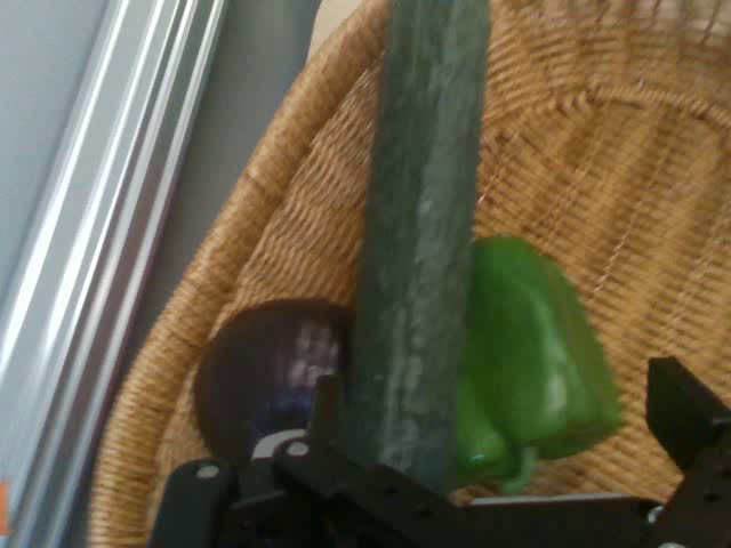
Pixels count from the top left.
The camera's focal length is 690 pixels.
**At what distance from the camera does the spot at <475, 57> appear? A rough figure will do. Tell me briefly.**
Somewhere near 18 centimeters.

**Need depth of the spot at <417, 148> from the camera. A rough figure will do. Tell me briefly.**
About 18 centimeters from the camera.

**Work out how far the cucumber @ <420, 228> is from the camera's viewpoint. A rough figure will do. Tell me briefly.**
About 18 centimeters from the camera.

